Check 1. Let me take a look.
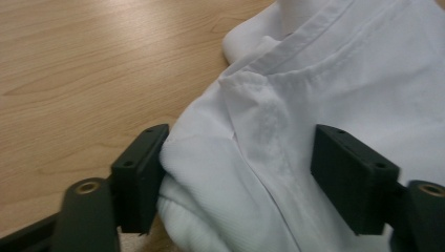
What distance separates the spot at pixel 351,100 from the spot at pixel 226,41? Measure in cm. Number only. 8.2
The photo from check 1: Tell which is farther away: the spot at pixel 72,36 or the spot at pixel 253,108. spot at pixel 72,36
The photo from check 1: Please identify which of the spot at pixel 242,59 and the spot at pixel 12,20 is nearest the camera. spot at pixel 242,59
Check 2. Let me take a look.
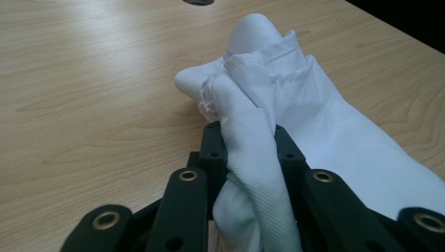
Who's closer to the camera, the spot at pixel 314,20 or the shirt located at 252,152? shirt located at 252,152
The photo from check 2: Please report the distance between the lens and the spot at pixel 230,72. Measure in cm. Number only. 11.2
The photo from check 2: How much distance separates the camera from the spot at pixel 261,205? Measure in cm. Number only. 7.1
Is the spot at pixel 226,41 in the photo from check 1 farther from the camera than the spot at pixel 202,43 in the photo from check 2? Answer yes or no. No.
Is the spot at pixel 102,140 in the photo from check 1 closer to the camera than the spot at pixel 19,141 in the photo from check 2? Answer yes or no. Yes.
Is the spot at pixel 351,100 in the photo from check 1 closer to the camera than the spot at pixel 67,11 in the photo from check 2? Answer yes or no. Yes.
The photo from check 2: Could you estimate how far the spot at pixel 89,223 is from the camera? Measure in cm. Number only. 5.5
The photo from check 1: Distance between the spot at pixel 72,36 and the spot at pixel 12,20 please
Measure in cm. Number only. 4.5
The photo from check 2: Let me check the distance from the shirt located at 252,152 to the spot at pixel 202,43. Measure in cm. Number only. 20.6
